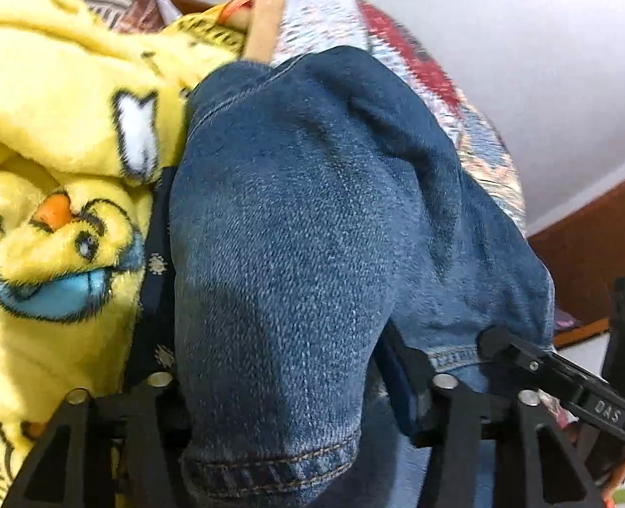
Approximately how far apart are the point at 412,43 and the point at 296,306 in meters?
0.471

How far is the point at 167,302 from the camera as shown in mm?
126

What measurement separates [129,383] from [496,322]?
0.647 feet

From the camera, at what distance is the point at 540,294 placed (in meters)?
0.146

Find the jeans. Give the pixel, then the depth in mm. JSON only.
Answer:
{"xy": [303, 234], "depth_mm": 84}

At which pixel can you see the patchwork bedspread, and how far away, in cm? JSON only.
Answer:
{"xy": [406, 53], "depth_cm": 33.0}

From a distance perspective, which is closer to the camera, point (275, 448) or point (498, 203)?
point (275, 448)

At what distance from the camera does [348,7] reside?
270 millimetres

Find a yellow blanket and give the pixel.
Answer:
(19, 136)

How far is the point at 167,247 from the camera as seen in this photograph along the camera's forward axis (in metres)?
0.134

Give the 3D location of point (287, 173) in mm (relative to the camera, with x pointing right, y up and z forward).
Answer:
(-8, 26, 94)

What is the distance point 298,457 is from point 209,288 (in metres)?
0.051

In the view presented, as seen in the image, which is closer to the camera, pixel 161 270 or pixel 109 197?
pixel 109 197

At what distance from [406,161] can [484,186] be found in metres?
0.344

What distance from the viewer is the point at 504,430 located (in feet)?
0.206

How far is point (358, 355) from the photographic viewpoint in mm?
77

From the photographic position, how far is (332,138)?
0.327ft

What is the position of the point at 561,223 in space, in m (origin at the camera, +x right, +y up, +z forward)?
(1.833, 0.207, 1.639)

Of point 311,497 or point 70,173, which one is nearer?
point 311,497

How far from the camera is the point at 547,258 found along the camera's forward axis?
169.3 centimetres
